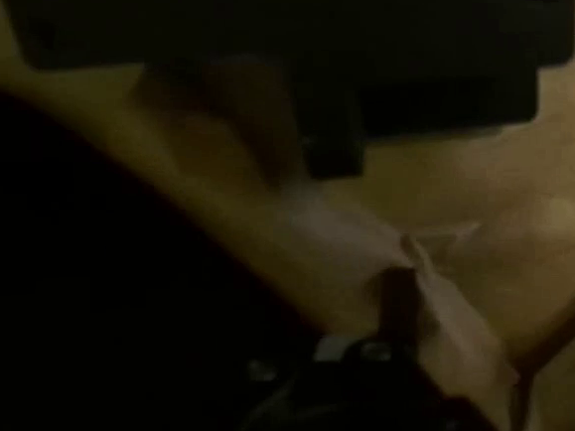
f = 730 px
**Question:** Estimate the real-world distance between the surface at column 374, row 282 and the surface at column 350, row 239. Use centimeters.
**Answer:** 1.2 cm

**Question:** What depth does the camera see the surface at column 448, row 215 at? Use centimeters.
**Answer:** 16.6 cm

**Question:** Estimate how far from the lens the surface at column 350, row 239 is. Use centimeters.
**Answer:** 16.7 cm

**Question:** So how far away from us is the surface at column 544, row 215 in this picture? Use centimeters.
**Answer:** 16.2 cm

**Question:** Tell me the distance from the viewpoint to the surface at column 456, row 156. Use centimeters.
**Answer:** 16.0 cm

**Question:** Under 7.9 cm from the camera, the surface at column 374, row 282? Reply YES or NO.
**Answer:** NO

